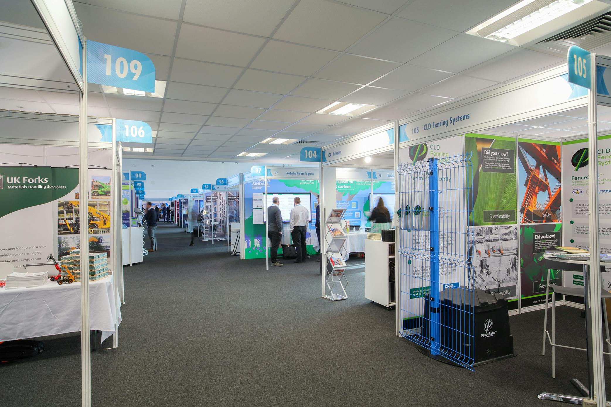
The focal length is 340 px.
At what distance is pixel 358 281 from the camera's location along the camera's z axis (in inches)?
250

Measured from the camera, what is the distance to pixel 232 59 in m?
3.87

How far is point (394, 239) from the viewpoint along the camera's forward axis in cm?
466

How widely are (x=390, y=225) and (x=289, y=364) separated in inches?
166

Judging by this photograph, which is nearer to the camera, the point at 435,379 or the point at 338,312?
the point at 435,379

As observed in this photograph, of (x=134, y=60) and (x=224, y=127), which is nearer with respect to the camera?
(x=134, y=60)

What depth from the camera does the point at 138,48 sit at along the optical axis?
353cm

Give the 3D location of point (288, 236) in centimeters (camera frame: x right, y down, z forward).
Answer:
(-46, 89, 903)

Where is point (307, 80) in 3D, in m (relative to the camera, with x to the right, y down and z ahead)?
(0.03, -1.68, 4.58)

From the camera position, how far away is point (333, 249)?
17.1ft

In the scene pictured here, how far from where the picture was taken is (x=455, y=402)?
2449 mm

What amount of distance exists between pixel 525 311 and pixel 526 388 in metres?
2.22

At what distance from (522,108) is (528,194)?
2.42m

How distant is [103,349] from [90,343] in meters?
0.25

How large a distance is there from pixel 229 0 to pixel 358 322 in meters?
3.66

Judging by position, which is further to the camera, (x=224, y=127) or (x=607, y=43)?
(x=224, y=127)

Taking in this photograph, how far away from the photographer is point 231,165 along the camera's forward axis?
20328 millimetres

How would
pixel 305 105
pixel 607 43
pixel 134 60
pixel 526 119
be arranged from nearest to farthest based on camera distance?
pixel 134 60 < pixel 526 119 < pixel 607 43 < pixel 305 105

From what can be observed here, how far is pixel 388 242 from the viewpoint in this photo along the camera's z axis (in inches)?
183

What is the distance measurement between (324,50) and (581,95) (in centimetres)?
238

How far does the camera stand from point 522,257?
4484mm

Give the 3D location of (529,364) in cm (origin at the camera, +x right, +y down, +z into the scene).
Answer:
(201, 145, 303)

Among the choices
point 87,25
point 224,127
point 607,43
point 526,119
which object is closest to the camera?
point 526,119
